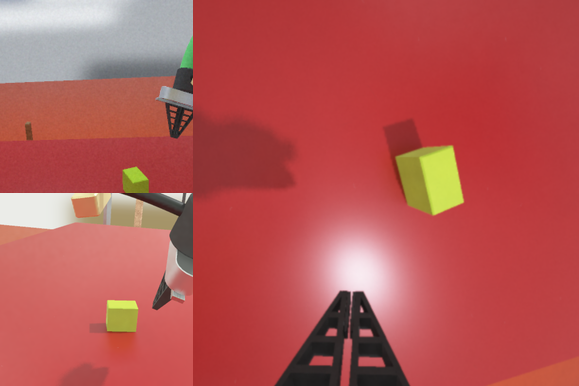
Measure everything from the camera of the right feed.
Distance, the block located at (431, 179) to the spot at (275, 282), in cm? approximately 16.9 centimetres
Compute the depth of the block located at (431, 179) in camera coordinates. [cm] approximately 20.5 centimetres
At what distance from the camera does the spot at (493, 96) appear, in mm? approximately 279 millimetres
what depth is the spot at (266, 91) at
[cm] approximately 18.7 centimetres
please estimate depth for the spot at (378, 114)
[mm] approximately 229 millimetres
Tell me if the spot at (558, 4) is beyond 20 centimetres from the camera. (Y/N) Y
